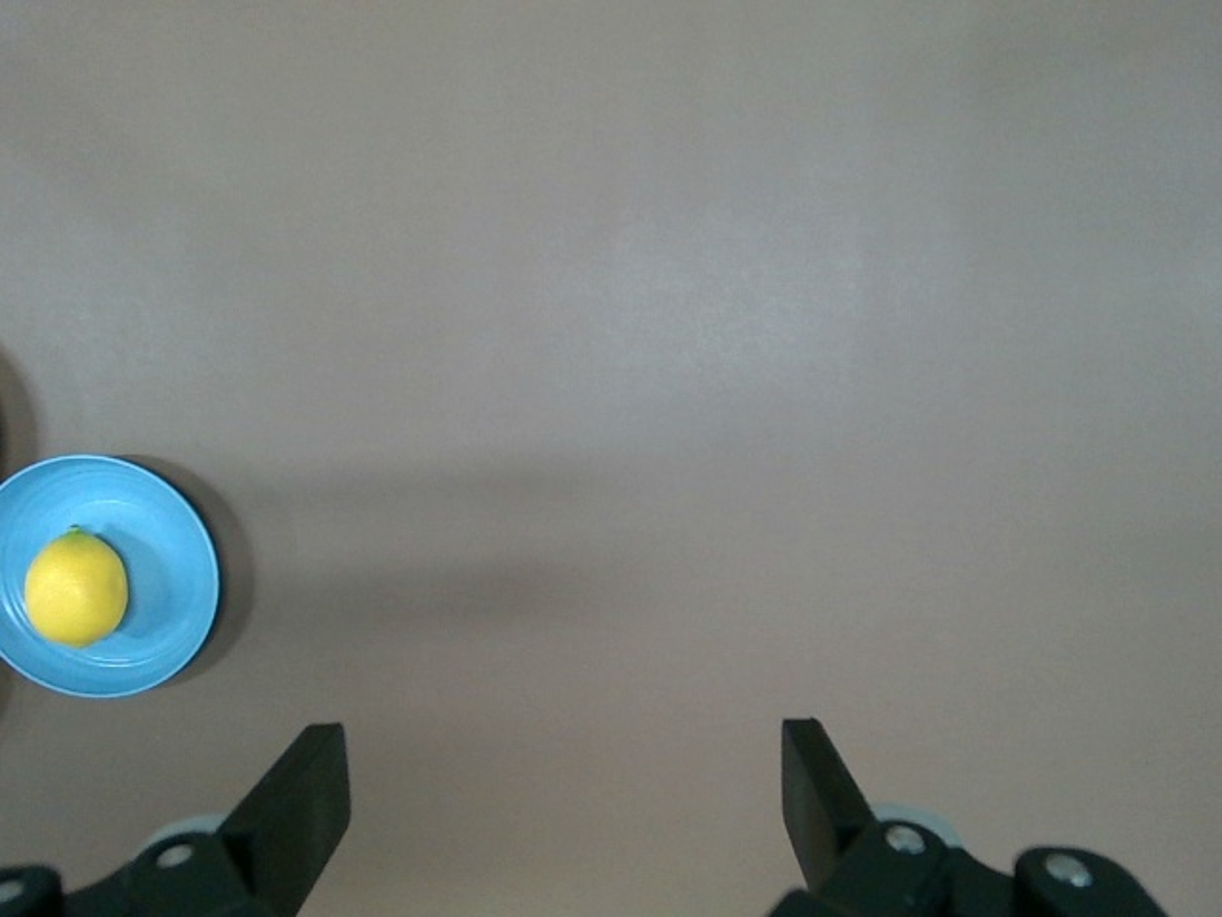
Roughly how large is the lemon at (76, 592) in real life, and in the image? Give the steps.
Physical span ≈ 8.0 cm
Endpoints: (52, 641), (102, 540)
Span in pixels = √((102 - 52)² + (641 - 540)²) = 113 px
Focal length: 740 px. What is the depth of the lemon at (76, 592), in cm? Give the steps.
Depth = focal length · physical span / span in pixels = 740 · 8.0 / 113 = 52.4 cm
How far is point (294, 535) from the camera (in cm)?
60.4
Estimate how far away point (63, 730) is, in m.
0.619
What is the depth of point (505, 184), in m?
0.577
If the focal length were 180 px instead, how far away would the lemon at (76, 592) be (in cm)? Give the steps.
Depth = focal length · physical span / span in pixels = 180 · 8.0 / 113 = 12.7 cm
